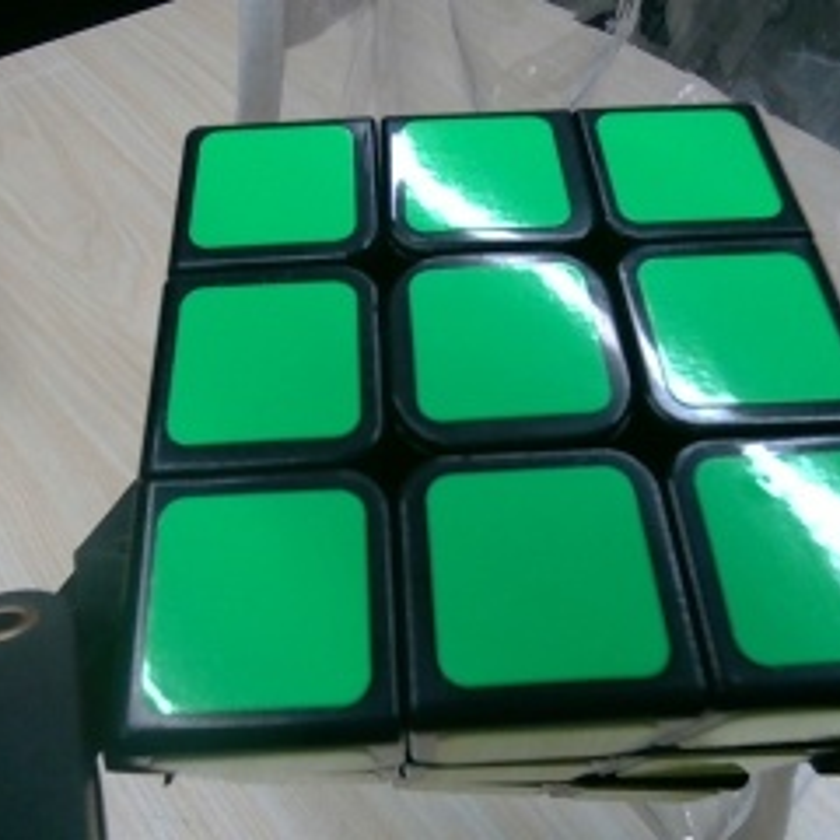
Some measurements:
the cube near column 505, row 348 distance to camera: 2.9in
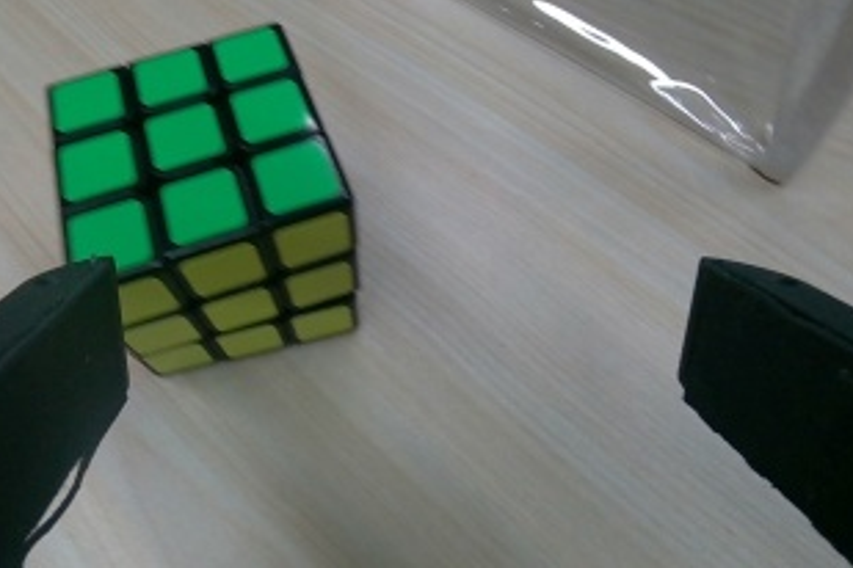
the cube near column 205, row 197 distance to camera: 4.6in
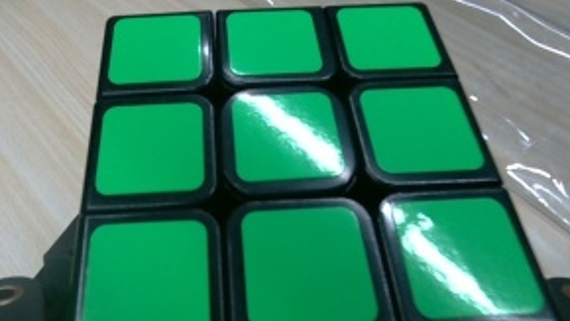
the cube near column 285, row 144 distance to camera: 2.9in
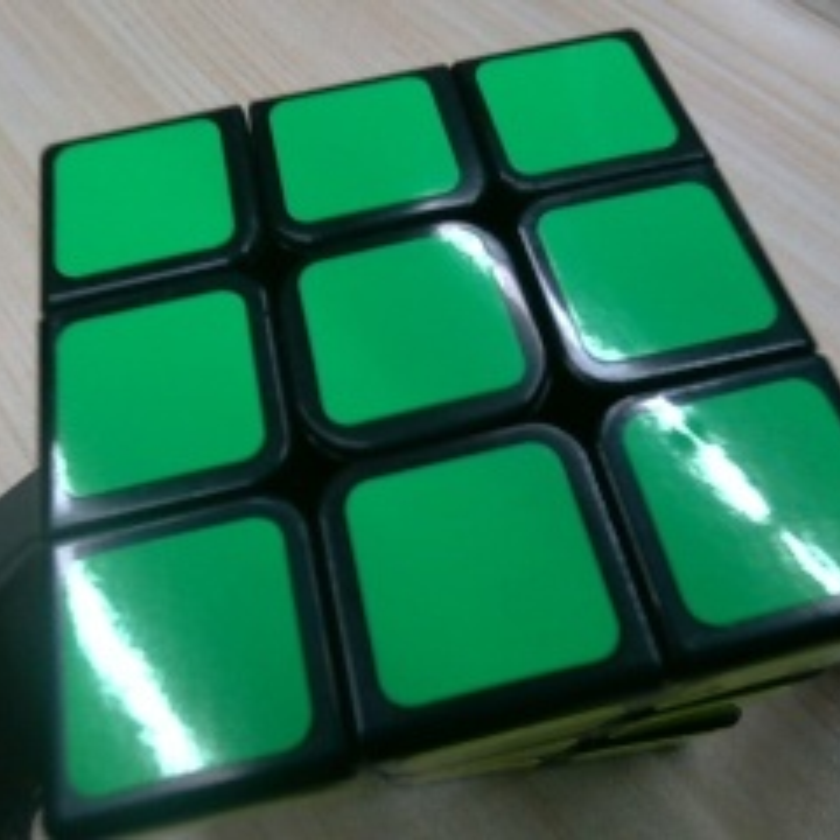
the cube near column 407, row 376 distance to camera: 2.0in
